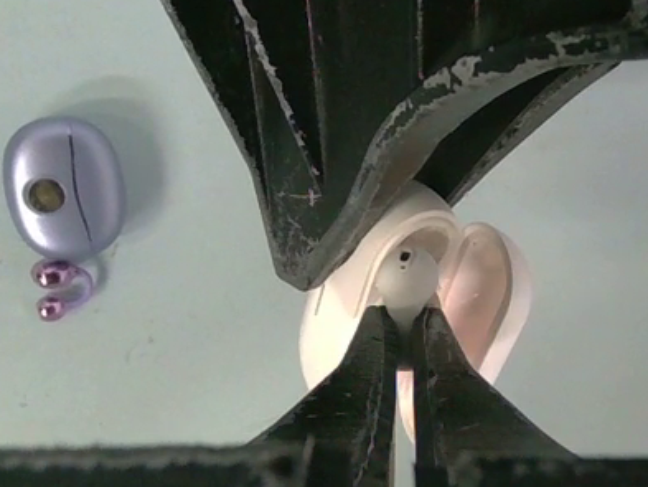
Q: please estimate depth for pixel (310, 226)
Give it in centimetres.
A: Roughly 15.1cm.
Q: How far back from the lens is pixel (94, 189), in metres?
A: 0.329m from the camera.
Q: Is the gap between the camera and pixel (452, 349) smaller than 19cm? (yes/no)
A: yes
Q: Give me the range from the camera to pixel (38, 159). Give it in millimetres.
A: I'd say 317mm.
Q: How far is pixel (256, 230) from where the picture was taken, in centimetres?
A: Close to 38.2cm.
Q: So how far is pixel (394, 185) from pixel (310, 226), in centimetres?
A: Approximately 2.9cm.
